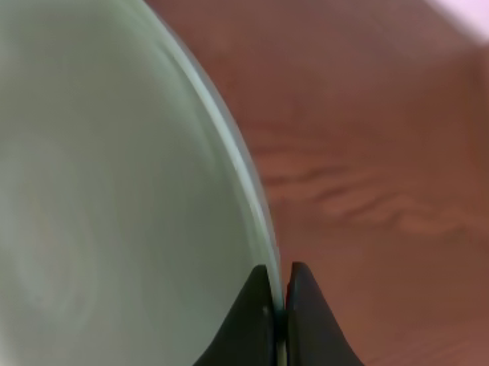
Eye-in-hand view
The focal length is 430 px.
the pale mint-blue plate at pixel [28, 173] horizontal offset from tool tip (cm; count right as positive) ... -8.2
hand-cam up/down offset from the tool axis to the pale mint-blue plate at pixel [28, 173] (cm; use signs: + is up) ... 0.3
